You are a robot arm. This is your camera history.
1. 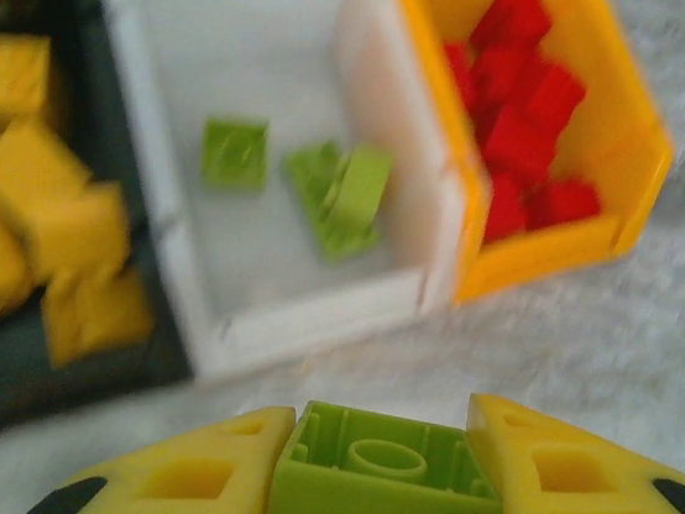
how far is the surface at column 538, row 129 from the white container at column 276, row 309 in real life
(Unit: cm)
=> 17.9
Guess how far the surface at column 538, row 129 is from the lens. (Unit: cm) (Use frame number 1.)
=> 26.8
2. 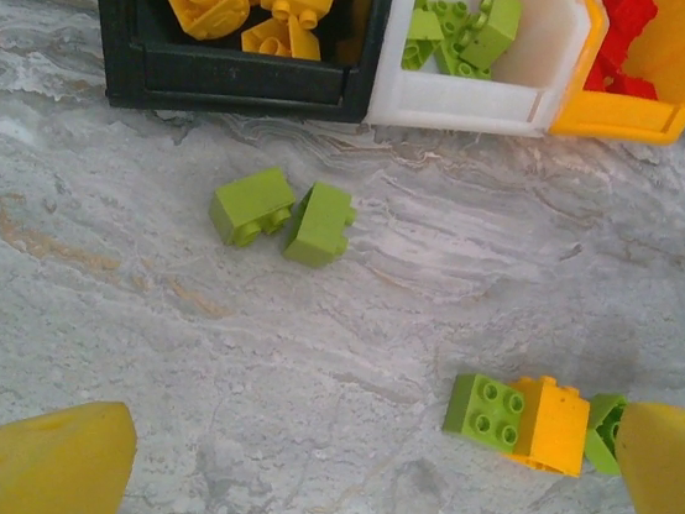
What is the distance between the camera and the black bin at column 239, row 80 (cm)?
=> 22.3
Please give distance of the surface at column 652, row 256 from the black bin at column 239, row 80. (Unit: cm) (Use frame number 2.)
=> 30.6
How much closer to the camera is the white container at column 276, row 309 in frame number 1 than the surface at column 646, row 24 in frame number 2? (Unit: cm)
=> 12.6
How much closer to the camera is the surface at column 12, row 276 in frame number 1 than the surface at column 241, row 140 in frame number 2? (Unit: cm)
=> 5.2
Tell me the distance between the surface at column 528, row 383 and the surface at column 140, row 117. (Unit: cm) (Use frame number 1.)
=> 23.8
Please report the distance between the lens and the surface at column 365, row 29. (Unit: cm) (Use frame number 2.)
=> 22.4
